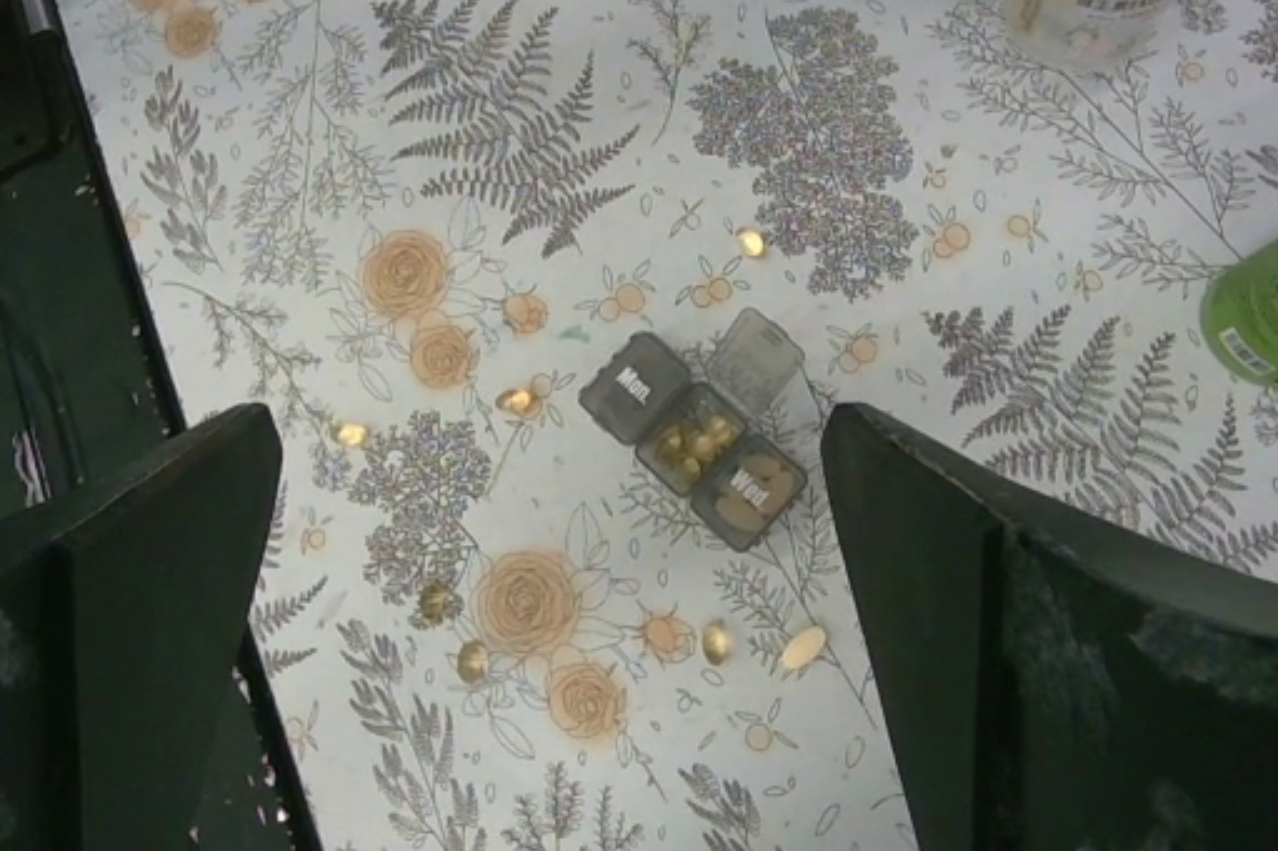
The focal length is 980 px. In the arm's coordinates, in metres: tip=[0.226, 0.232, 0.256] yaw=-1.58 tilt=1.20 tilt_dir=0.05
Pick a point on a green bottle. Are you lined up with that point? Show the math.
Green bottle: pixel (1276, 309)
Spot straight below the gripper: (651, 557)
Error right in the image ≈ 0.211 m
Error up in the image ≈ 0.071 m
Image right, in the arm's axes = (cos(yaw), sin(yaw)) = (cos(-1.58), sin(-1.58)) = (-0.009, -1.000)
Image up, in the arm's axes = (-sin(yaw), cos(yaw)) = (1.000, -0.009)
Move = error right · image right + error up · image up = 0.211 · (-0.009, -1.000) + 0.071 · (1.000, -0.009) = (0.069, -0.212) m
Target = tip + move = (0.226, 0.232) + (0.069, -0.212) = (0.295, 0.020) m
Distance to move = √(0.069² + (-0.212)²) = 0.223 m
Lined up (within 0.02 m)? 0.223 ≥ 0.02, so no
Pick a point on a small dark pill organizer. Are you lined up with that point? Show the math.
Small dark pill organizer: pixel (649, 401)
Spot straight below the gripper: (651, 557)
Error right in the image ≈ 0.002 m
Error up in the image ≈ 0.055 m
Image right, in the arm's axes = (cos(yaw), sin(yaw)) = (cos(-1.58), sin(-1.58)) = (-0.009, -1.000)
Image up, in the arm's axes = (-sin(yaw), cos(yaw)) = (1.000, -0.009)
Move = error right · image right + error up · image up = 0.002 · (-0.009, -1.000) + 0.055 · (1.000, -0.009) = (0.055, -0.002) m
Target = tip + move = (0.226, 0.232) + (0.055, -0.002) = (0.281, 0.230) m
Distance to move = √(0.055² + (-0.002)²) = 0.055 m
Lined up (within 0.02 m)? 0.055 ≥ 0.02, so no
